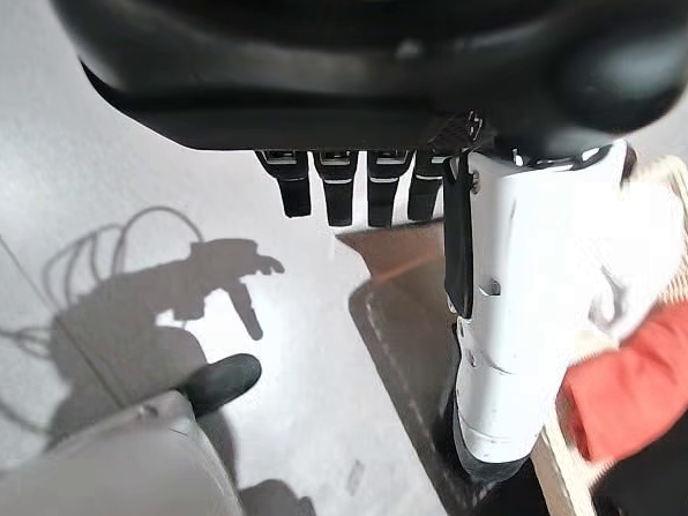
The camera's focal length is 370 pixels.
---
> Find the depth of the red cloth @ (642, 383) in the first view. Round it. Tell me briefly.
Around 38cm.
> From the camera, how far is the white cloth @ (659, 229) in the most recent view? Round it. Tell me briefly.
Around 36cm.
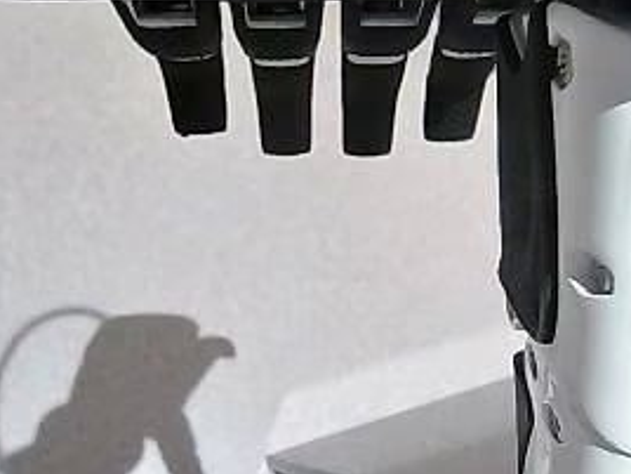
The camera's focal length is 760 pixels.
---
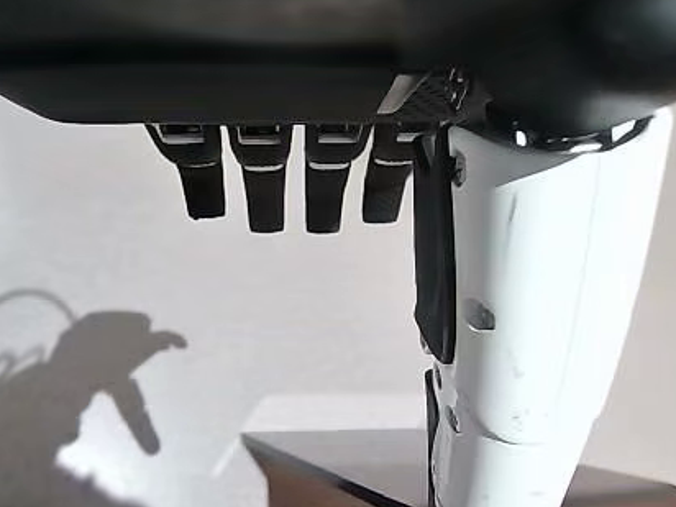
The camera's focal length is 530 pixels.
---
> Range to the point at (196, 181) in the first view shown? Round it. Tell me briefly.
Approximately 59cm.
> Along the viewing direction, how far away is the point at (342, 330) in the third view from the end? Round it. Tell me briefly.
Looks like 62cm.
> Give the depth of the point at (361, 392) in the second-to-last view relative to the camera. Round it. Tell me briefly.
It's 66cm away.
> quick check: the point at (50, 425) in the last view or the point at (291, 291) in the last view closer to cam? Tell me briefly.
Looks like the point at (50, 425) in the last view.
